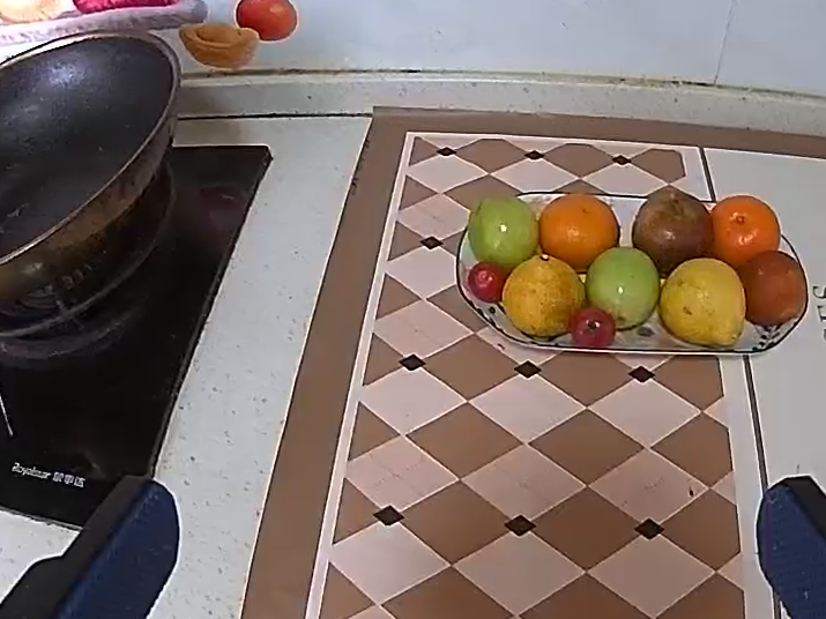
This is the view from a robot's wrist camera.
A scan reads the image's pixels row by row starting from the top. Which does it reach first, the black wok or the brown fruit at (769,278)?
the black wok
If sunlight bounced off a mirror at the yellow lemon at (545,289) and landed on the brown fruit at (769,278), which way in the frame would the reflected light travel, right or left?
right
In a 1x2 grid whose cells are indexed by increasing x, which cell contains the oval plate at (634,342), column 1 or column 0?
column 1
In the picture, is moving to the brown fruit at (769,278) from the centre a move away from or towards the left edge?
away from
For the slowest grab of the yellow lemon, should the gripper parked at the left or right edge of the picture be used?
left
